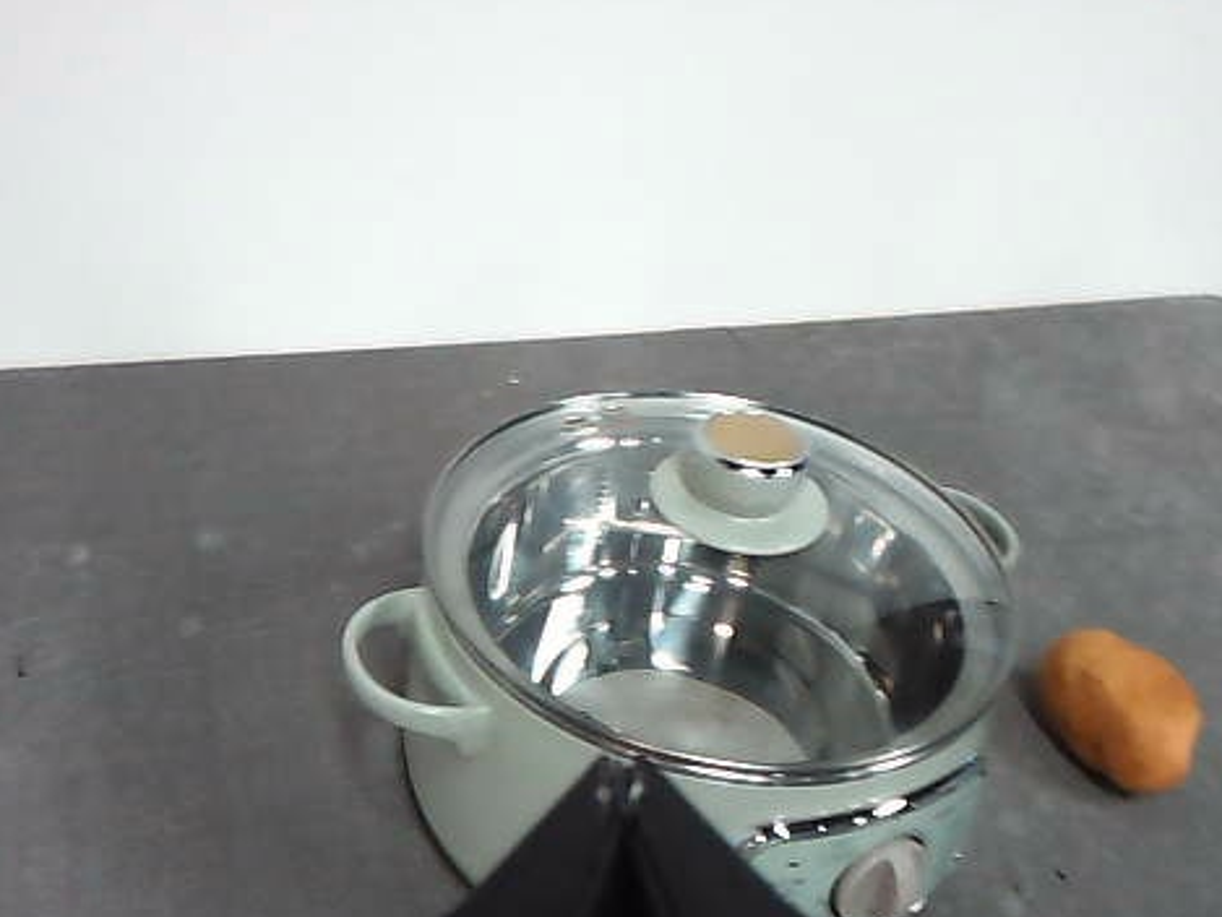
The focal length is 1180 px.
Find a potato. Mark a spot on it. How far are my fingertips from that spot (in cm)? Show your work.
Where the fingertips would meet: pixel (620, 795), depth ≈ 13.3 cm
Potato: pixel (1119, 704), depth ≈ 57.9 cm
Forward = object depth - fingertip depth = 57.9 - 13.3 = 44.6 cm
Right of the fingertips ≈ 24.3 cm
Down from the fingertips ≈ 4.5 cm
Straight-line distance = √(forward² + right² + down²) = √(44.6² + 24.3² + 4.5²) = 51.0 cm
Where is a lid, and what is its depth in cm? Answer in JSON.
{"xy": [710, 582], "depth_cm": 57.5}
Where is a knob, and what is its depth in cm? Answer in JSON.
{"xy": [881, 887], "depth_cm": 41.9}
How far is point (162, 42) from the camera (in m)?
0.669
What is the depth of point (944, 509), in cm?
52.5
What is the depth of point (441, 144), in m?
0.771
